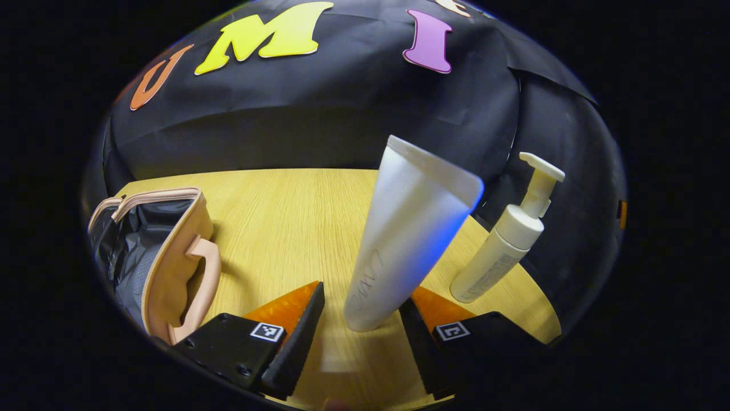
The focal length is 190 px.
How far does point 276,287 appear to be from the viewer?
0.144 metres

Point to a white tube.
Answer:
(411, 229)

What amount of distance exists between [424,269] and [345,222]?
0.624 feet

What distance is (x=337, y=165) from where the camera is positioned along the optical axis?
1.433 feet

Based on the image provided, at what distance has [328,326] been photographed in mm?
121

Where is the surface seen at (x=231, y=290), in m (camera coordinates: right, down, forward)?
(-0.134, 0.095, 0.128)

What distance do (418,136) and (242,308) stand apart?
51.6cm

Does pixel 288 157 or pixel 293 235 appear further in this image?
pixel 288 157

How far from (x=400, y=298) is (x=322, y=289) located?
0.242 ft

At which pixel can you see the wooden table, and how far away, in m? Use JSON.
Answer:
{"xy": [285, 217], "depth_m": 0.239}

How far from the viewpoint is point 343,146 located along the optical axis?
1.331ft

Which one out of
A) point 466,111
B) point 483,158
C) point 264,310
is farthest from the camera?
point 483,158

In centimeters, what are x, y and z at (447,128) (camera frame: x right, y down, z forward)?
(23.7, -25.3, 42.7)

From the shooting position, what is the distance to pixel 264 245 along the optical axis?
0.613ft

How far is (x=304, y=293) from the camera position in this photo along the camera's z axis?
112 mm

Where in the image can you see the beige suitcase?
[171, 268]

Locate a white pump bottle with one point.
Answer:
(502, 251)

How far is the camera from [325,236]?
0.220 metres

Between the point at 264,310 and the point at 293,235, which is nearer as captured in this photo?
the point at 264,310

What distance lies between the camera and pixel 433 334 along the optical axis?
61mm

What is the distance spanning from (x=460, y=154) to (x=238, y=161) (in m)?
0.626
